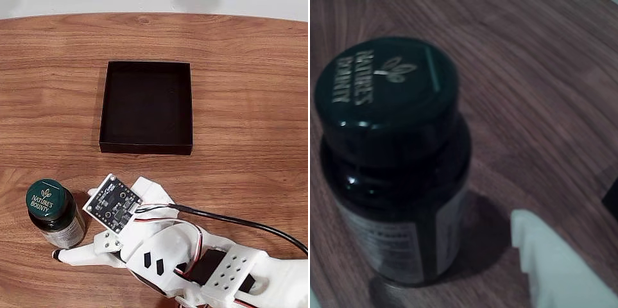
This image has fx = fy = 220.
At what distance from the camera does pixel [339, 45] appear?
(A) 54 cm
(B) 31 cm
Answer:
B
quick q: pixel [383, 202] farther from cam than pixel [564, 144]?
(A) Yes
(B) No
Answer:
B
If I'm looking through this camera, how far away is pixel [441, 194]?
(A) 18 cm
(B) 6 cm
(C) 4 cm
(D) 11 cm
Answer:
D
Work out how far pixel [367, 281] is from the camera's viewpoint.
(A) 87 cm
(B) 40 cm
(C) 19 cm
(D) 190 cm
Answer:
C
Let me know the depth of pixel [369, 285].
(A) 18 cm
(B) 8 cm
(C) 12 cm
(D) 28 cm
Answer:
A
